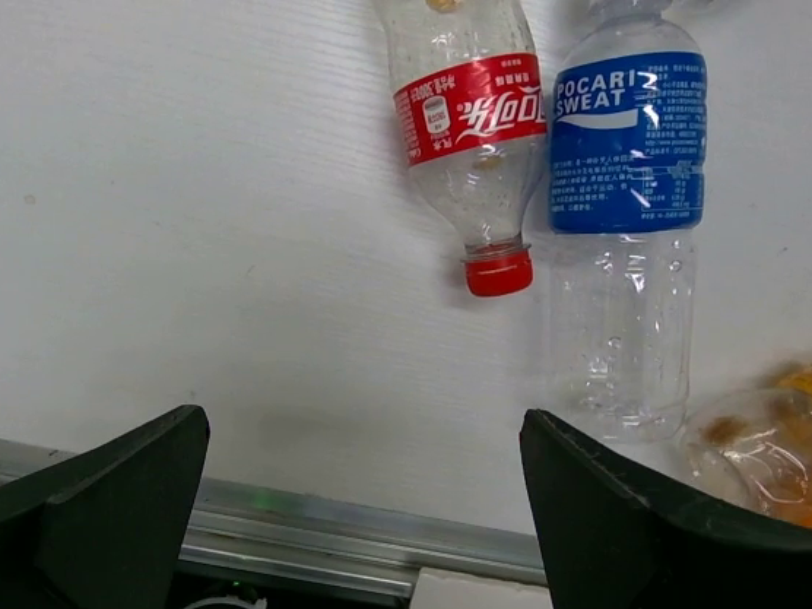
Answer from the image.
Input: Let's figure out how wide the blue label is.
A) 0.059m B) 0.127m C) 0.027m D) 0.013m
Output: A)
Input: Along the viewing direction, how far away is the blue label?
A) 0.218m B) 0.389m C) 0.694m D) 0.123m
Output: A)
